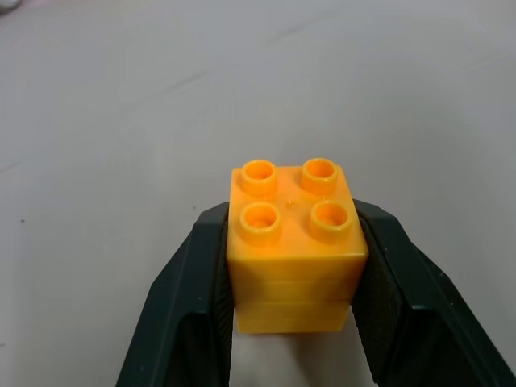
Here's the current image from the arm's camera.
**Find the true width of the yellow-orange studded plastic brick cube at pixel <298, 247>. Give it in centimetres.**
3.1cm

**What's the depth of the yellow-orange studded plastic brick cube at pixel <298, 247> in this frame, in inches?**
2.8in

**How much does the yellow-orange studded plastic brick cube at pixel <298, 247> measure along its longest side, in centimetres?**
5.0cm

